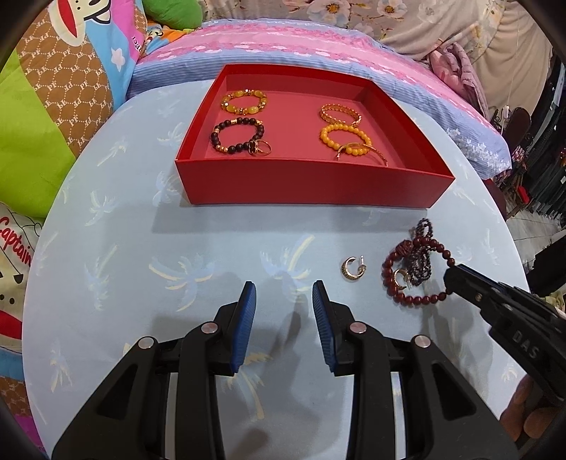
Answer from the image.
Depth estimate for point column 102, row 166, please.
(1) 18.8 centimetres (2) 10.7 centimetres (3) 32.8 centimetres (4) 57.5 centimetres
1
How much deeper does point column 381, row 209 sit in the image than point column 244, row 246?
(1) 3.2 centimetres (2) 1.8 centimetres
1
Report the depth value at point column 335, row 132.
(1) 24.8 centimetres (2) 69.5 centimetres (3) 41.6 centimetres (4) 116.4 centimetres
1
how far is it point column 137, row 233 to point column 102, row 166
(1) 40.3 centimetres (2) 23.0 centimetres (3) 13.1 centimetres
3
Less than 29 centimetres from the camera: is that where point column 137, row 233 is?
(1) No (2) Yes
2
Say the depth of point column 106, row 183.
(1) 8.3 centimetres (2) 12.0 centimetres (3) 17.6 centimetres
3
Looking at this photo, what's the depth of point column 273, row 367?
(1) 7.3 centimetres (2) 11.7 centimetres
2
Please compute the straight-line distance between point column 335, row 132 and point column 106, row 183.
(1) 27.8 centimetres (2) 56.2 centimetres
1
